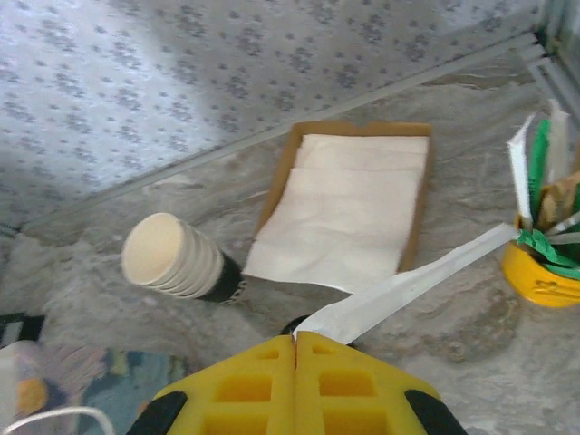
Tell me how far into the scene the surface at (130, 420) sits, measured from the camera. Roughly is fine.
370 mm
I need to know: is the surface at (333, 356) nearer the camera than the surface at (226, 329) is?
yes
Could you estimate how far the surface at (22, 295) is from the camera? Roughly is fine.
754 mm
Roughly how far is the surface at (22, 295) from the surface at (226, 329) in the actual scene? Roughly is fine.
530 mm
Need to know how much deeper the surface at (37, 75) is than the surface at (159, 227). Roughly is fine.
111 mm
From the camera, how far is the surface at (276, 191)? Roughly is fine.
546 mm
